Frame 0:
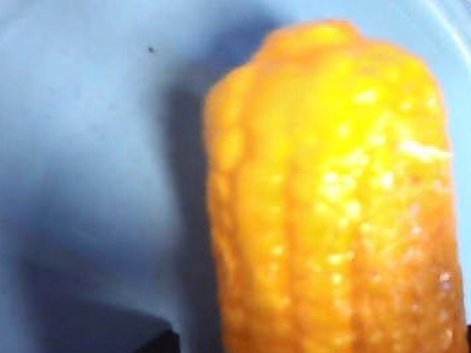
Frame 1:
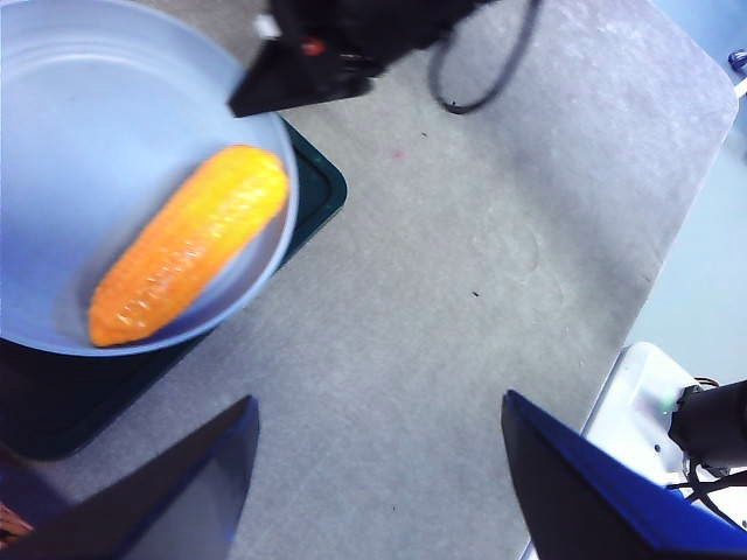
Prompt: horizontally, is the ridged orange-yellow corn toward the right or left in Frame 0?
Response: Right

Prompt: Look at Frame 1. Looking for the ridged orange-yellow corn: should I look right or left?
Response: Left

